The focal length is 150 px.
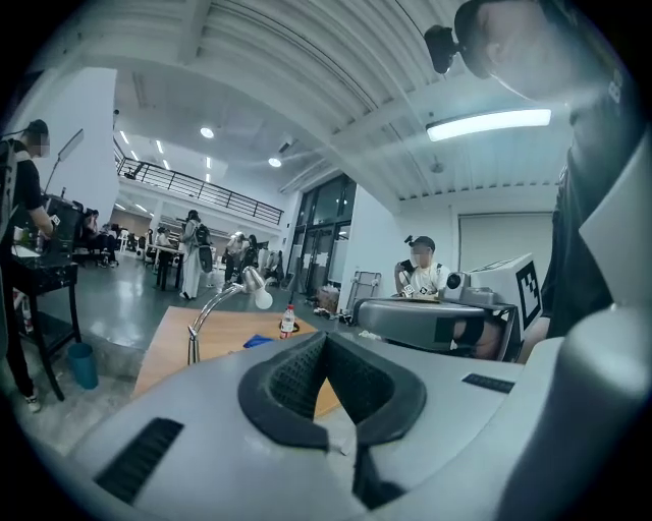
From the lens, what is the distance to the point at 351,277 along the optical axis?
3391 mm

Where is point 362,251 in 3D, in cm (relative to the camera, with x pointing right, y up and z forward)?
(79.8, 15.4, 333.2)

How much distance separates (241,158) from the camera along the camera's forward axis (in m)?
4.493

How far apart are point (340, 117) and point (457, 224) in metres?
2.380

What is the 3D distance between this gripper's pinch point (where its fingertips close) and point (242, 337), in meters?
0.857

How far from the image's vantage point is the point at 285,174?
18.331 ft

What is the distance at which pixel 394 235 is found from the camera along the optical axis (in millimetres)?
2857

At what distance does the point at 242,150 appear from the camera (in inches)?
161.83

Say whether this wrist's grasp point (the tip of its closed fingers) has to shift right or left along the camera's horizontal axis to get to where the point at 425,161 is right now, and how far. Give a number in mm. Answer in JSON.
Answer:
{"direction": "right", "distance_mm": 1340}

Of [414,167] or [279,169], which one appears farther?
[279,169]

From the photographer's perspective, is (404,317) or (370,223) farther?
(370,223)

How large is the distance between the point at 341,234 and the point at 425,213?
7.439ft

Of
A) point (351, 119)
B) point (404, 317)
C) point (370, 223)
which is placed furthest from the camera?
point (370, 223)

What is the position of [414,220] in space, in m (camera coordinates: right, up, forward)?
(1.660, 0.727, 2.625)

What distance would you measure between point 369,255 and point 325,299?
142.2cm

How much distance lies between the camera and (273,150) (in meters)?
4.206

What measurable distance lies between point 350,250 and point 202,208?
5.228 metres

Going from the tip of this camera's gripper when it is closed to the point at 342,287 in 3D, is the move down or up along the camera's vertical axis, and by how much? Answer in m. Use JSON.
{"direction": "down", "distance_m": 0.609}

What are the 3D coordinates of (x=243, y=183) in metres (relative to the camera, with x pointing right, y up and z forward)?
(-3.175, 2.924, 5.220)

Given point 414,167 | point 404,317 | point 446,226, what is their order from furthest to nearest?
1. point 446,226
2. point 414,167
3. point 404,317

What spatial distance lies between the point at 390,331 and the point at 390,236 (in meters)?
3.126

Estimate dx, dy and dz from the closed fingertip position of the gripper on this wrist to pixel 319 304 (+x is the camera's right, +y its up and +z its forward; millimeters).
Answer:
(-165, -1055, 3495)

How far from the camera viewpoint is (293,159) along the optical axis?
15.223 feet

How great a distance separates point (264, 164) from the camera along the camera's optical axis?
492.7 centimetres

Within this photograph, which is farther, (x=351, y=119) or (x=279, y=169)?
(x=279, y=169)

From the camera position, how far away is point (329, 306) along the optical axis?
3440 millimetres

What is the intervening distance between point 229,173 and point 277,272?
419.6 centimetres
